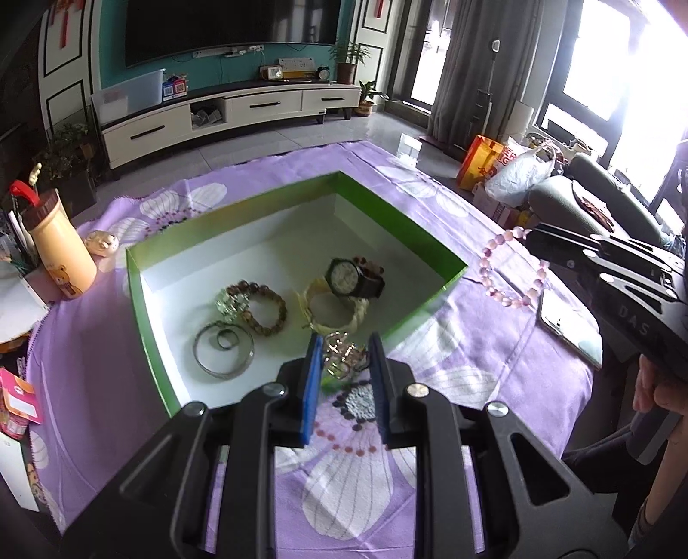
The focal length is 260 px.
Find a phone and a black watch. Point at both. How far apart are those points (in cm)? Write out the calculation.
Phone: pixel (560, 319), depth ~ 29.6 cm
Black watch: pixel (347, 280), depth ~ 23.5 cm
Offset across the image ~ 33.0 cm
Depth offset = 29.6 - 23.5 = 6.1 cm
Straight-line distance = sqrt(offset across the image**2 + depth offset**2) = sqrt(33.0**2 + 6.1**2) = 33.6 cm
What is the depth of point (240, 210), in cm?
26.9
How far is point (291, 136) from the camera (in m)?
1.71
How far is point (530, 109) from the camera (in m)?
1.27
